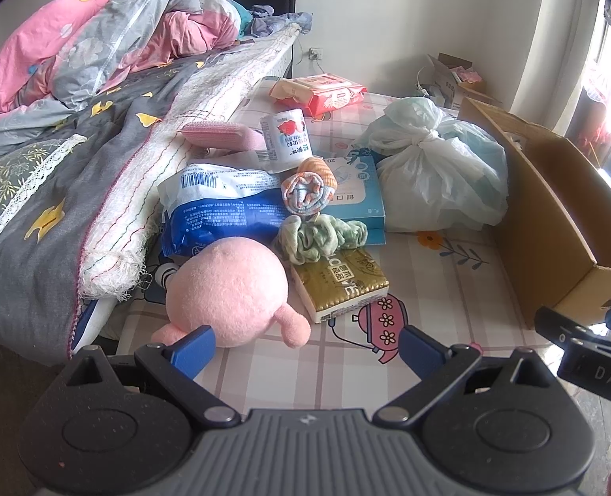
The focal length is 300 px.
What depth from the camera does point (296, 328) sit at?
0.20 meters

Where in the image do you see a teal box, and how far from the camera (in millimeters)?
(358, 194), 323 millimeters

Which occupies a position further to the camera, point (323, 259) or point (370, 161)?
point (370, 161)

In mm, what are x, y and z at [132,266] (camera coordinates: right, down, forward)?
(-148, 14, 220)

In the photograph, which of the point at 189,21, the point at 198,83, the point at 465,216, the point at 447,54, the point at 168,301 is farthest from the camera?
the point at 447,54

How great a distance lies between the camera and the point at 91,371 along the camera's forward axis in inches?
2.86

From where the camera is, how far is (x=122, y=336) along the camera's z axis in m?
0.23

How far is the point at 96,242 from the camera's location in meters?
0.21

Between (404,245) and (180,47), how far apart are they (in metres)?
1.04

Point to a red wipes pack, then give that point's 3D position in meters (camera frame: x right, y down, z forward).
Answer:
(328, 93), at (0.044, -0.302, 0.519)

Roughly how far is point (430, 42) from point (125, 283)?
7.215 ft

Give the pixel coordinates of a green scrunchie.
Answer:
[320,237]

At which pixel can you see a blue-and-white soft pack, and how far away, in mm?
(221, 210), 242 mm

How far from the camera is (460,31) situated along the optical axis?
1408 millimetres

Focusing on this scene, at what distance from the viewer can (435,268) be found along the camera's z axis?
0.986ft

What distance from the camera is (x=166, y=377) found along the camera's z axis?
0.07 meters

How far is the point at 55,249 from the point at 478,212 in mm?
435

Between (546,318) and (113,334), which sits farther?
(113,334)

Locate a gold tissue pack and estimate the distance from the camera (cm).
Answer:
(340, 283), 24.6 cm

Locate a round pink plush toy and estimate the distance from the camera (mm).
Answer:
(229,291), 186 mm

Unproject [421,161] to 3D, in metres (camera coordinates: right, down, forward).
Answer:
(0.133, -0.100, 0.310)

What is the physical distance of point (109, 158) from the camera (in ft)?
0.90

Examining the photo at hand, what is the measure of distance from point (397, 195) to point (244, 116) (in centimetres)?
34.9
